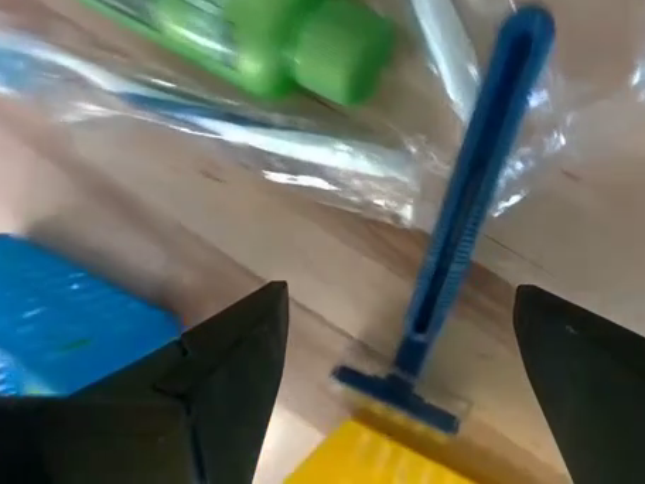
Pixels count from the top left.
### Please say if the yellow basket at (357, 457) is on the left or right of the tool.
left

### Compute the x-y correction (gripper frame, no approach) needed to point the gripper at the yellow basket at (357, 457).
left: 1.3 cm and down: 5.9 cm

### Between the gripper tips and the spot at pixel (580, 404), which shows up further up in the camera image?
the gripper tips

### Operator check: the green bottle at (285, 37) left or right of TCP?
left

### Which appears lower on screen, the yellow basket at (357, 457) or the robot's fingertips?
the yellow basket at (357, 457)

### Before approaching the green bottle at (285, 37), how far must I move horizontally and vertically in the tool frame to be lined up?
left: 2.8 cm and up: 6.2 cm

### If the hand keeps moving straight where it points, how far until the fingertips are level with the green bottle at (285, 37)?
approx. 1.2 cm

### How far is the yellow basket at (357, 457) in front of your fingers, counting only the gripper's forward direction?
approx. 1.4 cm

